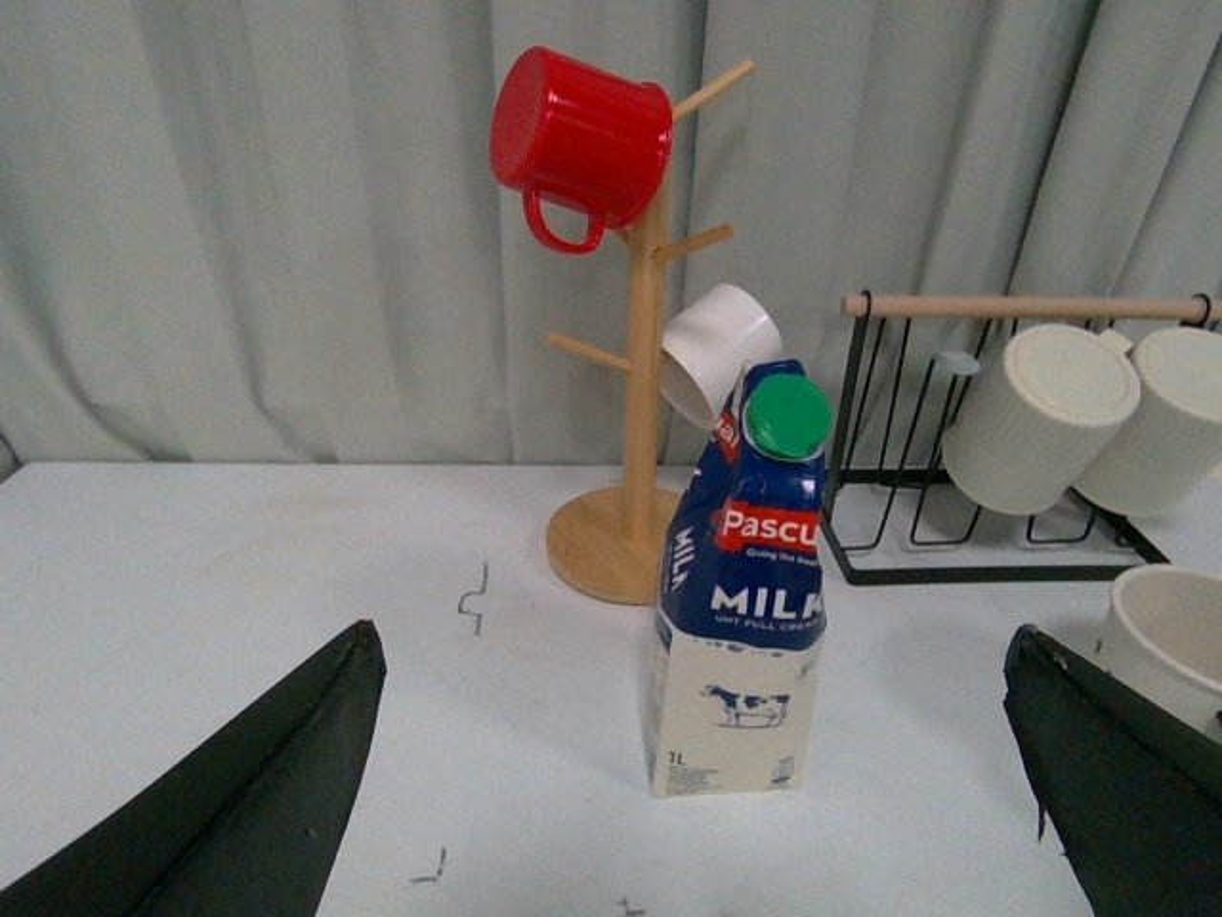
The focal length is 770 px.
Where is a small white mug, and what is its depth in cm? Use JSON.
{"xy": [1041, 411], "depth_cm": 41.5}
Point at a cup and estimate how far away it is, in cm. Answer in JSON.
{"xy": [579, 142], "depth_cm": 35.2}
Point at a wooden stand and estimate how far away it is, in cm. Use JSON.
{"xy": [604, 535], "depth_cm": 53.1}
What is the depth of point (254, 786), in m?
0.070
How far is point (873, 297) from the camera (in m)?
0.469
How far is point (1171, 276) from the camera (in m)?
0.536
